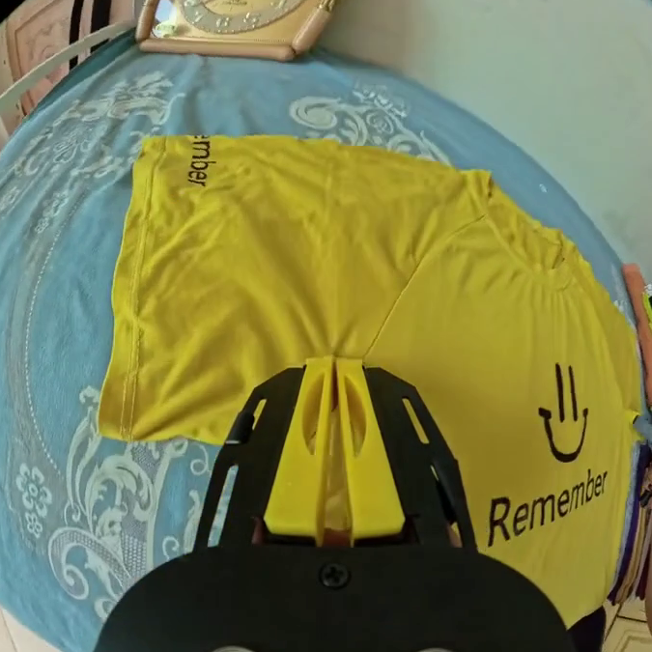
<question>How far is the surface at (196, 352) to the surface at (432, 252)? (in meters) Digits only.</question>
<answer>0.258</answer>
<question>Would you say the surface at (367, 533) or the surface at (132, 270) is farther from the camera?</question>
<answer>surface at (132, 270)</answer>
<question>How far apart are the surface at (367, 533) and the surface at (132, 270) in real space, point to point? (in meters) Digits only.</question>
<answer>0.252</answer>
<question>What's the range from the camera to the surface at (139, 182)? (in meters) Digits only.</question>
<answer>0.229</answer>
